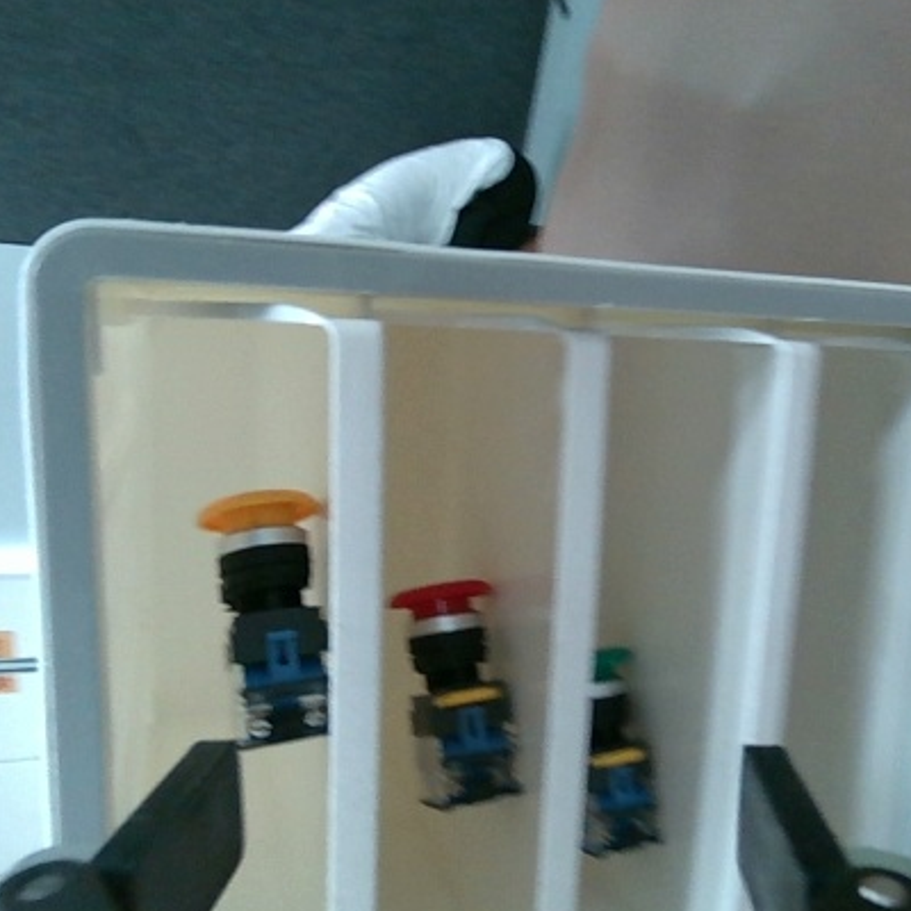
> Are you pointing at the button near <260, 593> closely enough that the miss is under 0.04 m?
No.
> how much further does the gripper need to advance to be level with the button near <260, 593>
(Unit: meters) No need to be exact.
0.12 m.
